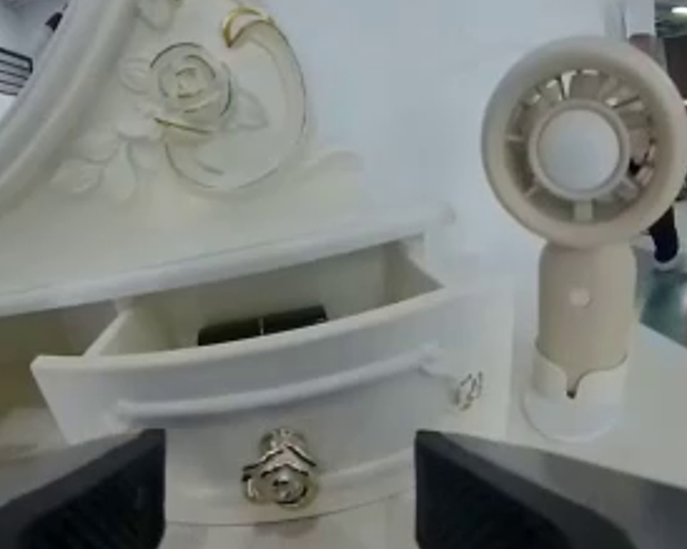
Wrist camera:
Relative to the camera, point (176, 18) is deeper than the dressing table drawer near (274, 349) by 126 millimetres.
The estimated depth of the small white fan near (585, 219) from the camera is 128 millimetres.
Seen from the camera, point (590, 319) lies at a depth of 146 millimetres.
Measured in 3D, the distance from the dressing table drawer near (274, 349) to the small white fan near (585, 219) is 117 millimetres.
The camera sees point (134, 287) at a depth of 153 millimetres.
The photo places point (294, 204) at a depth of 285 millimetres.
